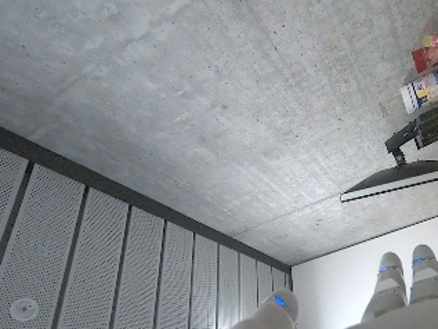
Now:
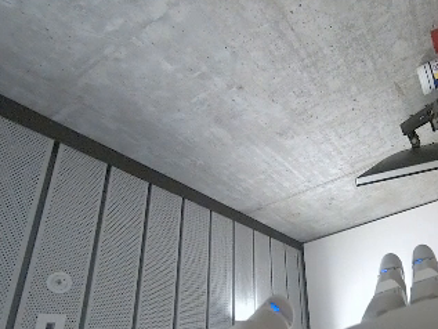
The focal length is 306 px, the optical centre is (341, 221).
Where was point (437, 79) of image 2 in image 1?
[420, 98]
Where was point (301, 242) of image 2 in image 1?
[290, 265]
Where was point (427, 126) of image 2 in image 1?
[412, 144]
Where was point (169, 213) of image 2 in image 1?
[149, 236]
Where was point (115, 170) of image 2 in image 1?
[93, 191]
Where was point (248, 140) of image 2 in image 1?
[232, 160]
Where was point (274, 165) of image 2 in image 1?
[260, 185]
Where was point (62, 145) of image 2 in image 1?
[37, 166]
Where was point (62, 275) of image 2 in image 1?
[28, 302]
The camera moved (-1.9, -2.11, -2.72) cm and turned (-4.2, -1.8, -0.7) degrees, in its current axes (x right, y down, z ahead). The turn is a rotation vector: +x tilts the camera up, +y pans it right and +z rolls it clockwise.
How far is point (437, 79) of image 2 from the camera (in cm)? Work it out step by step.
Match in image 1: (420, 98)
Lens distortion: small, but non-square pixels can throw off triangulation
Estimated depth: about 121.2 cm
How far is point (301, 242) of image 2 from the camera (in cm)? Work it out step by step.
Match in image 1: (290, 265)
Lens distortion: small
Without the rotation = (290, 265) rotated by (4.2, 1.8, 0.7) degrees = (300, 242)
Disparity in x = 300 - 301 = -1 px, too small to triangulate
Estimated depth: about 284.7 cm
